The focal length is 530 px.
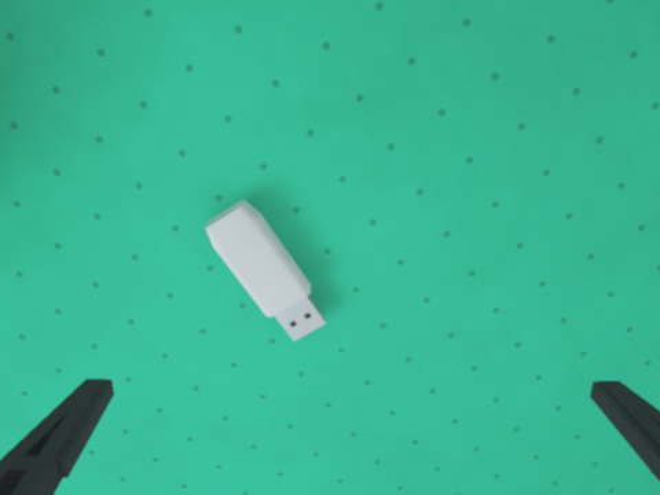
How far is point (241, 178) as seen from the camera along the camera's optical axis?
150mm

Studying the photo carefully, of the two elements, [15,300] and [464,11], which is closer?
[464,11]

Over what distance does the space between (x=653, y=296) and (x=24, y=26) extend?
0.20 metres

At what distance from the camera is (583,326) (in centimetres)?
17.9

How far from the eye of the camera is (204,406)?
0.18 metres

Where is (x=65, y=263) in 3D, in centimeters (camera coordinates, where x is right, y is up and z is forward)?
(-8.1, -0.5, 15.7)

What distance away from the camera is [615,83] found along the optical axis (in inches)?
5.82

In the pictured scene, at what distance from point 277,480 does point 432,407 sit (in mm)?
64

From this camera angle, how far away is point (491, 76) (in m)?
0.14

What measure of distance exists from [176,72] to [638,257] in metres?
0.15

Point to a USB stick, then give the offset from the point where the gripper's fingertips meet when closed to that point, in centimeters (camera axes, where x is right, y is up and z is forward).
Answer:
(264,268), offset (-2.4, 2.5, 3.4)

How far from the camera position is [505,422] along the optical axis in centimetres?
19.3

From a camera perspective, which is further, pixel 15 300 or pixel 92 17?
pixel 15 300

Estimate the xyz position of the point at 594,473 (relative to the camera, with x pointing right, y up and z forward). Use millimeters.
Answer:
(99, -85, 206)

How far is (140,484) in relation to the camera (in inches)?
7.65

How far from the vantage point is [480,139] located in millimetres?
151

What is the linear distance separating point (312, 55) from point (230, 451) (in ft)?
0.45

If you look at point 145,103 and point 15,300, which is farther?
point 15,300
